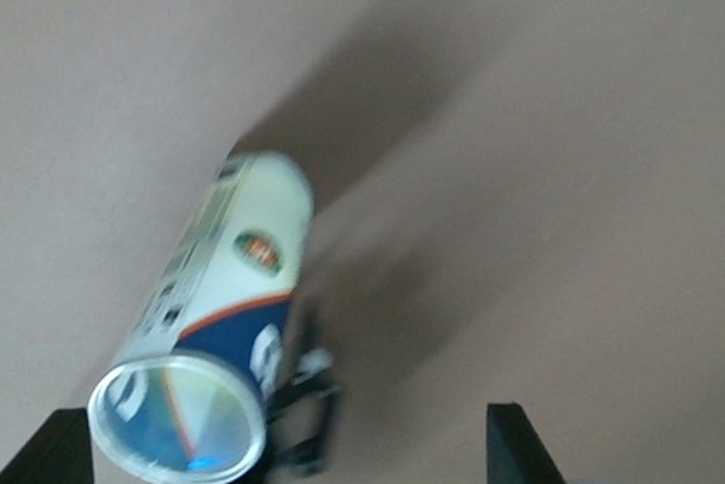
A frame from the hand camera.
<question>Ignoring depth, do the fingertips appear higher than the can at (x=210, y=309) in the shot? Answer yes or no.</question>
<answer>No.</answer>
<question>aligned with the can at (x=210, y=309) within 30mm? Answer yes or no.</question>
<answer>No.</answer>
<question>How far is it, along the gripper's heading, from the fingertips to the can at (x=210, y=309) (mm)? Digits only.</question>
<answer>136</answer>
